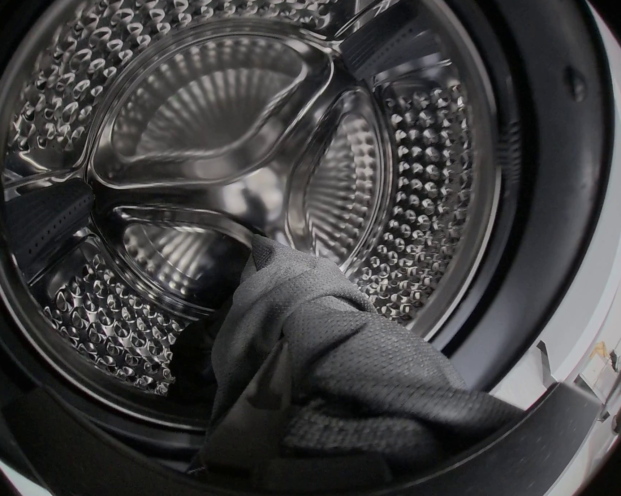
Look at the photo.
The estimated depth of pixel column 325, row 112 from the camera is 0.222 m.
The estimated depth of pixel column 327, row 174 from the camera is 0.273 m.
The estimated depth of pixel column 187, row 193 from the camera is 0.206 m.
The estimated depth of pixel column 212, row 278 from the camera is 0.303 m.
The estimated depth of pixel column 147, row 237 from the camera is 0.221 m.
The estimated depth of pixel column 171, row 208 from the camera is 0.210 m.
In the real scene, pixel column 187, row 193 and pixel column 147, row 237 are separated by 0.102 m, point to point.
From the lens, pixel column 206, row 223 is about 0.233 m away.
